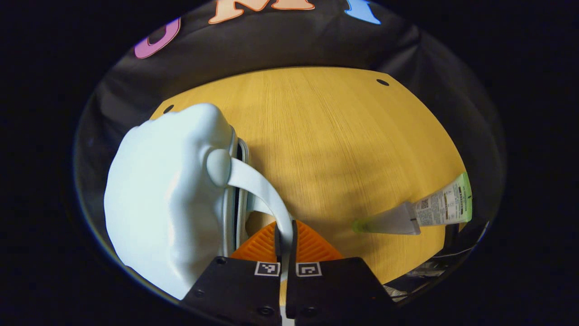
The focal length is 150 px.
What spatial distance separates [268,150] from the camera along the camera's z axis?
0.827 ft

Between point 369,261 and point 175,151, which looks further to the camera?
point 369,261

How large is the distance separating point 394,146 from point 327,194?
0.194 meters

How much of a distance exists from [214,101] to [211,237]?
0.417 metres

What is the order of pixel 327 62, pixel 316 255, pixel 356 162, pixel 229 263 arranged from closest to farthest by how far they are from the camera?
pixel 229 263 < pixel 316 255 < pixel 356 162 < pixel 327 62

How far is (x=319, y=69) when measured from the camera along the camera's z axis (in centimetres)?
42.7

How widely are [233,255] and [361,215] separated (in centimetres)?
18.3

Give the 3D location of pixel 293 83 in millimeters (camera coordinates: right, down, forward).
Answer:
(15, -277, 367)

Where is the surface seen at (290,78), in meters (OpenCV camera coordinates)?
(0.004, -0.316, 0.387)

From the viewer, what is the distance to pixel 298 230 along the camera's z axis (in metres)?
0.118

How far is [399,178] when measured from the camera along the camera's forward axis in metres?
0.210

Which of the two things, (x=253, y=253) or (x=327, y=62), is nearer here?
(x=253, y=253)

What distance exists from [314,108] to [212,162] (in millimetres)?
267

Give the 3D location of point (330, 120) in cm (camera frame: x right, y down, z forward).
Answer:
(8.7, -10.8, 28.1)

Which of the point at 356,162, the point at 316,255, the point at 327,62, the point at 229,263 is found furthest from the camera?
the point at 327,62

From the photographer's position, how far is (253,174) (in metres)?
0.133

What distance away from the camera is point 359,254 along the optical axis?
15.5cm

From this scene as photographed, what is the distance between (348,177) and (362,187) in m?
0.030

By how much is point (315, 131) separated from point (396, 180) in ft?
0.615

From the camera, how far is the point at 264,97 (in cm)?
33.7

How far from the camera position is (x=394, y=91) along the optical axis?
0.358 m

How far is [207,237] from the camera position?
99 millimetres

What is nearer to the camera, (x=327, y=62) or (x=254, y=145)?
(x=254, y=145)
